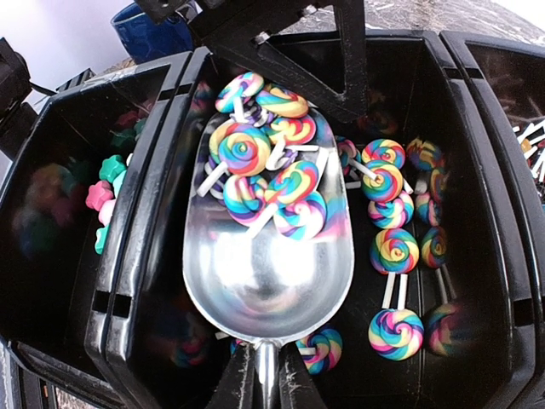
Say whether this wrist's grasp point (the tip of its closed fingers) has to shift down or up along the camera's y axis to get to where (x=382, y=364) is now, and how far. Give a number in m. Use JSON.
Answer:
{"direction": "down", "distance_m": 0.026}

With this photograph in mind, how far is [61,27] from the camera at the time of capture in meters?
0.337

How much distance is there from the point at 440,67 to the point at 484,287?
84mm

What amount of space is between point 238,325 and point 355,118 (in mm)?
109

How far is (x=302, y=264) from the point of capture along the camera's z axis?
10.6 cm

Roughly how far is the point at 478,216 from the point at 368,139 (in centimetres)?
9.8

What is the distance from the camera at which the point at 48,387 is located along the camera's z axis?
13.9 centimetres

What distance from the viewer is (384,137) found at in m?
0.161

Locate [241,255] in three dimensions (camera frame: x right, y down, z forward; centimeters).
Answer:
(-0.9, 1.9, 10.8)

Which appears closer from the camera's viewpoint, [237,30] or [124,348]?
[124,348]

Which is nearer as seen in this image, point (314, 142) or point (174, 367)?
point (174, 367)

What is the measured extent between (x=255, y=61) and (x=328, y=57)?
0.040m

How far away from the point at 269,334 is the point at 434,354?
8.2cm

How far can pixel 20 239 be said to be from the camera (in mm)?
135

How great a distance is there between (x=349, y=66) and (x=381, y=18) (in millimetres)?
286

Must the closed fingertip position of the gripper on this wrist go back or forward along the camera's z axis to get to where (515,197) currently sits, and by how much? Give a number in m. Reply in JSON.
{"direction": "back", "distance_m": 0.027}

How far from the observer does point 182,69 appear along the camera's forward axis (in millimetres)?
124

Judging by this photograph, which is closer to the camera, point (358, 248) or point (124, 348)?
point (124, 348)

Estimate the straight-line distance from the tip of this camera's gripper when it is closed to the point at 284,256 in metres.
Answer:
0.037

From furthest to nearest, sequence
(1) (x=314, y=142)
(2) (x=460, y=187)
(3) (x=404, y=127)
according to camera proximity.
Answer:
1. (3) (x=404, y=127)
2. (1) (x=314, y=142)
3. (2) (x=460, y=187)

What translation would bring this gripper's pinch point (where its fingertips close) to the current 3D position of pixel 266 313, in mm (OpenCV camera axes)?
(0, -15, 1)

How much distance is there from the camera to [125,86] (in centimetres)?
14.4

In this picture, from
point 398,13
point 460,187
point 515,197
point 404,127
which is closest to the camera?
point 515,197

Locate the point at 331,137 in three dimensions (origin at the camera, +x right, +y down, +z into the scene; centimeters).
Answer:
(2.9, -2.9, 12.3)

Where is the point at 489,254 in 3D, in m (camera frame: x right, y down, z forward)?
(0.067, 0.015, 0.068)

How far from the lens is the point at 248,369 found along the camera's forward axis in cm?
7.3

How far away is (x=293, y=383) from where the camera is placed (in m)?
0.067
